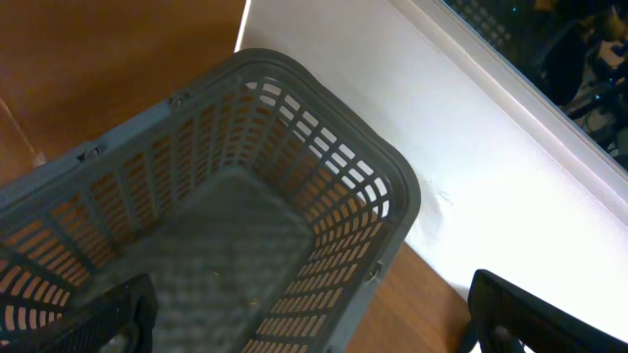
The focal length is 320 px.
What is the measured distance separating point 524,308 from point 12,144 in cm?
57.2

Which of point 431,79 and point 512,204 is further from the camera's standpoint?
point 512,204

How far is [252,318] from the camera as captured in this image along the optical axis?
19.85 inches

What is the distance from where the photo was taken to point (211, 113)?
404mm

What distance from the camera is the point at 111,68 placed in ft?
1.501

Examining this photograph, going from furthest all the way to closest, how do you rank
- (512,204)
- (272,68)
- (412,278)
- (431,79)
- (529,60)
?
(529,60) → (412,278) → (512,204) → (431,79) → (272,68)

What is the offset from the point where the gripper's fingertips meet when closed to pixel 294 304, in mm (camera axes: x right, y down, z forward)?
(-27, 142, 344)

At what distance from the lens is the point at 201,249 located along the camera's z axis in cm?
51.9

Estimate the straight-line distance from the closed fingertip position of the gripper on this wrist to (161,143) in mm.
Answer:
323

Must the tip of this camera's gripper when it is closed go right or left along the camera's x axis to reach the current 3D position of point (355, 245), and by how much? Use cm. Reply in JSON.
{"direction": "right", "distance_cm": 5.3}

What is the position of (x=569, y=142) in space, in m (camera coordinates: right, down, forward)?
(0.342, -0.047, 0.423)

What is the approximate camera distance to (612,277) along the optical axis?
499mm

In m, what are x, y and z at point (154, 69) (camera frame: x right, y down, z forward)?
(-0.268, -0.180, 0.527)

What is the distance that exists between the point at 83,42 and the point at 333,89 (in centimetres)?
38.8

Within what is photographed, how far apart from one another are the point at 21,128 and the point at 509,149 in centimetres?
68.0

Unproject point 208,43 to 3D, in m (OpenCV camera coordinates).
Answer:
(-0.199, -0.249, 0.591)

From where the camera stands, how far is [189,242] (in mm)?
516

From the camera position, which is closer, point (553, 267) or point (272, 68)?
point (272, 68)

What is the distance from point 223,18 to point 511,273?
2.392 ft

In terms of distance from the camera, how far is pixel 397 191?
1.366ft

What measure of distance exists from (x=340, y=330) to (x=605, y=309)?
539 millimetres

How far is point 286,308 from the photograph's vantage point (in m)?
0.458

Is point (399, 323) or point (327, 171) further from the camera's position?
point (399, 323)

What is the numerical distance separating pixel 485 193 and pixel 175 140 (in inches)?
19.44

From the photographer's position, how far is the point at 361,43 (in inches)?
20.41

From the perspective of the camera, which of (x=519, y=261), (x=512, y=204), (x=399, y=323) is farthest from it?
(x=399, y=323)

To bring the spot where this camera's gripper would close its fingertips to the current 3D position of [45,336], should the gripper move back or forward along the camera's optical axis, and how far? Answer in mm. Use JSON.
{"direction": "back", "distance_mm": 35}
